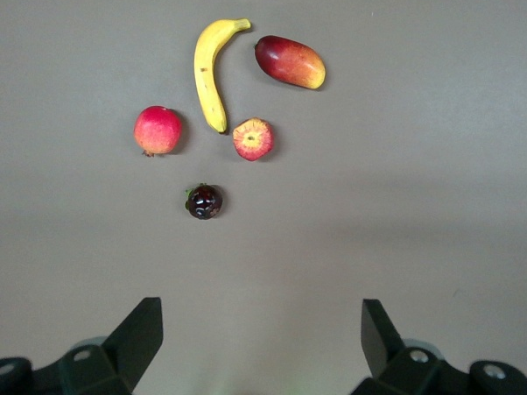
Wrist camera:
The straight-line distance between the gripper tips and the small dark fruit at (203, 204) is 43.4 centimeters.
